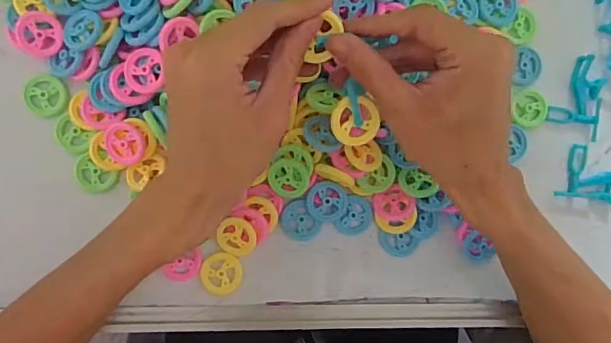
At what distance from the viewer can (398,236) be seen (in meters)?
0.365

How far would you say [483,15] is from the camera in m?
0.371

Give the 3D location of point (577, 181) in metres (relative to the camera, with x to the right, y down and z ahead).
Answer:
(0.211, 0.008, 0.384)

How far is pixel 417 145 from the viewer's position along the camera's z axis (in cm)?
27.4

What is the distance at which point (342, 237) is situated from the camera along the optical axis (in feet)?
1.181

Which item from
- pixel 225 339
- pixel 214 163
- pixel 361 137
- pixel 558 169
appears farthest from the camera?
pixel 225 339

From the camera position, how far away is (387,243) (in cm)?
36.6

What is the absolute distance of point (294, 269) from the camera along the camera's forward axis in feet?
1.172

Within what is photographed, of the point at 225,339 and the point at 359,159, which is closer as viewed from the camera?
the point at 359,159

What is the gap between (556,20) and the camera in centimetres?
40.7

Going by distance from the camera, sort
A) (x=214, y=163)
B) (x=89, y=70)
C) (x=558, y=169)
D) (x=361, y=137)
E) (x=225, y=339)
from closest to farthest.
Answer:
(x=214, y=163)
(x=361, y=137)
(x=89, y=70)
(x=558, y=169)
(x=225, y=339)

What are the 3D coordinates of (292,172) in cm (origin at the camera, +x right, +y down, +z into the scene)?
(-1.0, 0.1, 34.3)

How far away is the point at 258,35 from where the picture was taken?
0.767ft

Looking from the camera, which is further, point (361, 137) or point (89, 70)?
point (89, 70)

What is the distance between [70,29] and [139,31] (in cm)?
5.1

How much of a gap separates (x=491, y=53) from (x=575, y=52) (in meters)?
0.204

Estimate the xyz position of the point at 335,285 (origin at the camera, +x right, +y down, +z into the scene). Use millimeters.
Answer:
(22, 84, 358)

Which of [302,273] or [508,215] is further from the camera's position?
[302,273]

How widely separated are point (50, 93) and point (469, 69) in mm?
275

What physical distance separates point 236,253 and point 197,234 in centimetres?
8.7

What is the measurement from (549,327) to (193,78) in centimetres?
27.8

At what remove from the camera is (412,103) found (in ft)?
0.863

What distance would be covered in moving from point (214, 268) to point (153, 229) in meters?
0.100
